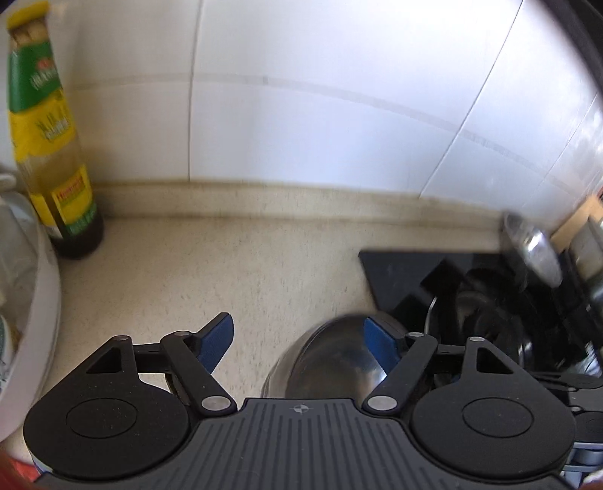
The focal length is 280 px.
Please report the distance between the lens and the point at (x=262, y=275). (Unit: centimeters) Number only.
30.1
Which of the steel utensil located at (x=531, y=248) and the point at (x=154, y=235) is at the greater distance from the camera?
steel utensil located at (x=531, y=248)
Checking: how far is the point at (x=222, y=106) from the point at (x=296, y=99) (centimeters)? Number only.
7.4
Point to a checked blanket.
not visible
